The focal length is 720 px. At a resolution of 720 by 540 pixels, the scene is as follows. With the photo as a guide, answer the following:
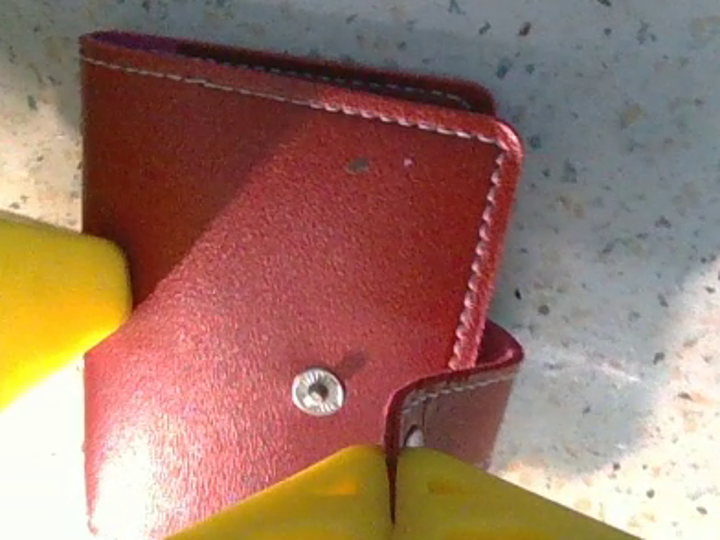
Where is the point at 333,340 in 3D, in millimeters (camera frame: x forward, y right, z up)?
(123, -4, -12)

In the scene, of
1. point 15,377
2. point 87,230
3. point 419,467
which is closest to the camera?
point 419,467

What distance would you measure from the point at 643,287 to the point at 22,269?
0.10 meters

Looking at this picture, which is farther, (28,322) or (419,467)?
(28,322)

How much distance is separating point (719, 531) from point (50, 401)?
0.14m

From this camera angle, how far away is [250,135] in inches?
4.41

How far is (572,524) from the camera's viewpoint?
7.1 centimetres

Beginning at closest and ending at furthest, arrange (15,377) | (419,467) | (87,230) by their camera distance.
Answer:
(419,467) → (15,377) → (87,230)

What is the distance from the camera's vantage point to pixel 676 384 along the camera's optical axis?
130 millimetres

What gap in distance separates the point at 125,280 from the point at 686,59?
10.1 cm

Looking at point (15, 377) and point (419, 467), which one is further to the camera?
point (15, 377)

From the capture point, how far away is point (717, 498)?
5.36 inches

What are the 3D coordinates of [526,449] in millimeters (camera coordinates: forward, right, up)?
(143, 33, -35)

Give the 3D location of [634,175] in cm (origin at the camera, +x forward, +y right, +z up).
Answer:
(11.8, 4.6, 1.6)

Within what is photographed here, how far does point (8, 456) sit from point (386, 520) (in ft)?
0.46

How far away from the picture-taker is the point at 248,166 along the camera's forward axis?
0.11 meters

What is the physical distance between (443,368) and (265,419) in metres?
0.04

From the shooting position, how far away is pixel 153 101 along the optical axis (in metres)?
0.12

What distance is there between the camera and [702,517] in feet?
0.46

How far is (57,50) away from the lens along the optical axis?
0.14 metres

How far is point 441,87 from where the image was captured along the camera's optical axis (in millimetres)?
117

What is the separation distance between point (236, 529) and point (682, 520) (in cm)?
10.4
